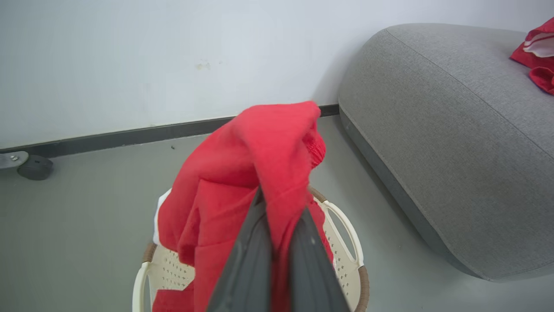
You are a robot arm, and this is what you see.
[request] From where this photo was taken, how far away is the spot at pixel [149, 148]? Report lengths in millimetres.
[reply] about 571 mm
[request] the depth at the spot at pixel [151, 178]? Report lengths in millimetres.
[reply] about 520 mm
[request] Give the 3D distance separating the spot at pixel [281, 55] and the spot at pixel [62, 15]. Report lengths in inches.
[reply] about 17 in
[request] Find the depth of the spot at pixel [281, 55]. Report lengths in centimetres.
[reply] about 52 cm
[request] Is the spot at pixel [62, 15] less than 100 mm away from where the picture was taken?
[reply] no
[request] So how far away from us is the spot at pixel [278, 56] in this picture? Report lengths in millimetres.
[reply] about 524 mm
